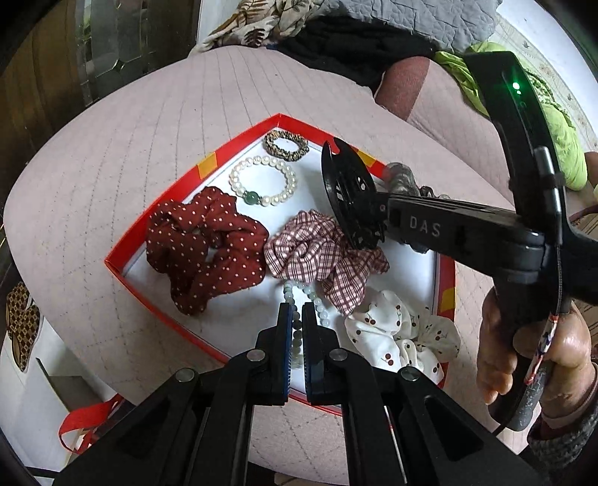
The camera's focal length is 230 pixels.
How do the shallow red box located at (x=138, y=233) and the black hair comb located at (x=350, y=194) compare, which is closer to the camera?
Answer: The shallow red box
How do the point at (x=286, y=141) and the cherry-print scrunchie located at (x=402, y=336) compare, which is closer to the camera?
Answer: The cherry-print scrunchie located at (x=402, y=336)
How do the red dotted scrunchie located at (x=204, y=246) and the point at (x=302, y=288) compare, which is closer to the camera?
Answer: The red dotted scrunchie located at (x=204, y=246)
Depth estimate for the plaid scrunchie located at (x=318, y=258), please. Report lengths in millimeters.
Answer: Roughly 154 mm
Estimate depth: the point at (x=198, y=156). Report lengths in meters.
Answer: Roughly 0.229 m
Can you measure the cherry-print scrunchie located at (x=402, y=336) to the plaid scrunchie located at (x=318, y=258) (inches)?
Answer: Roughly 3.4 in
